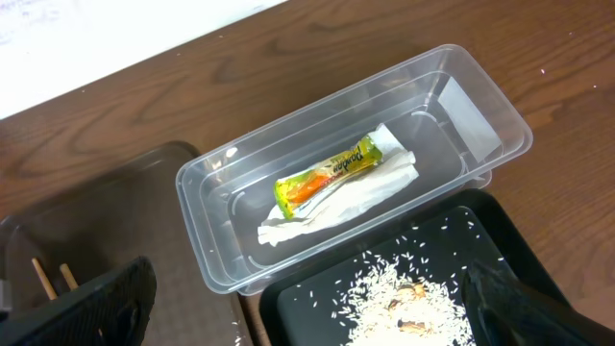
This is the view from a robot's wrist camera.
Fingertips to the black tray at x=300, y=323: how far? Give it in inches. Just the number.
11.0

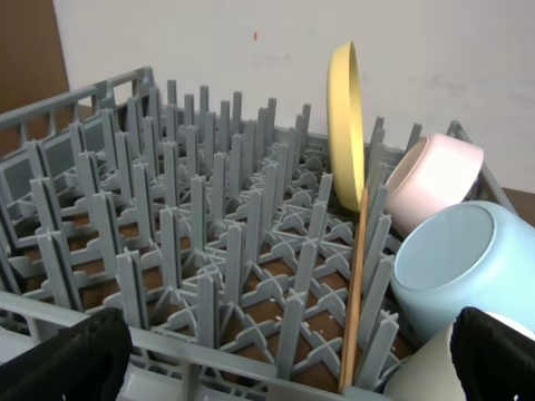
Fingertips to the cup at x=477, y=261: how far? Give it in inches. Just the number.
7.0

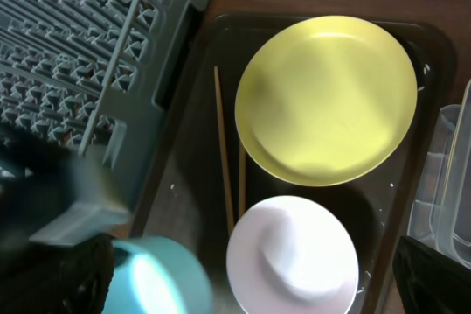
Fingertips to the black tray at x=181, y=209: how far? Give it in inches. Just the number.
11.0

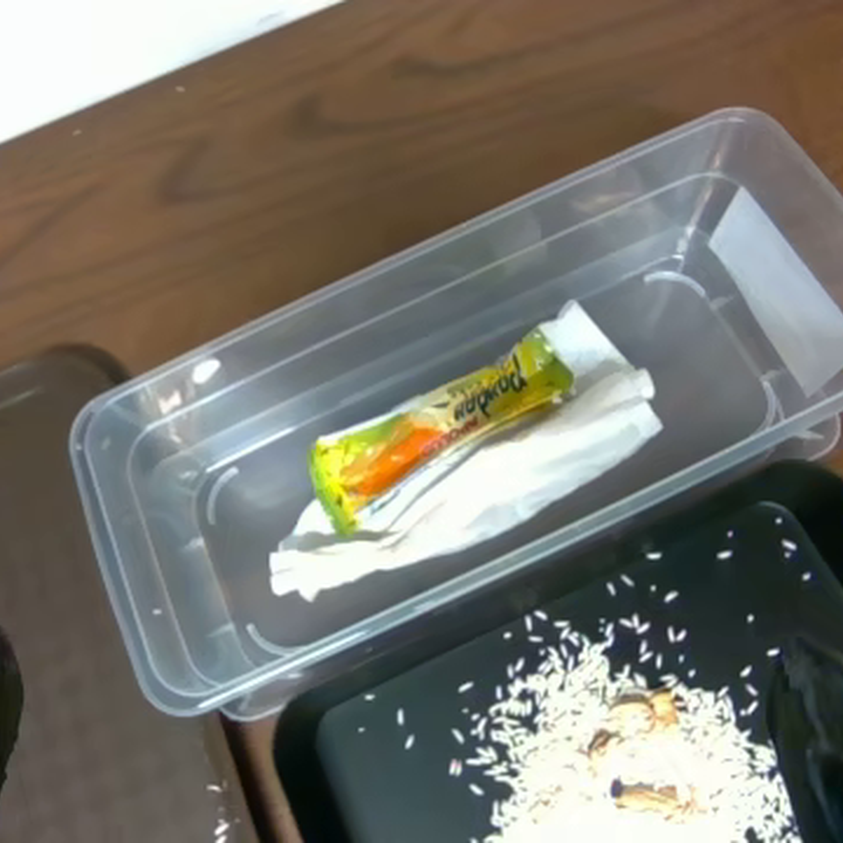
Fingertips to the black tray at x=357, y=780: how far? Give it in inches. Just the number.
11.0

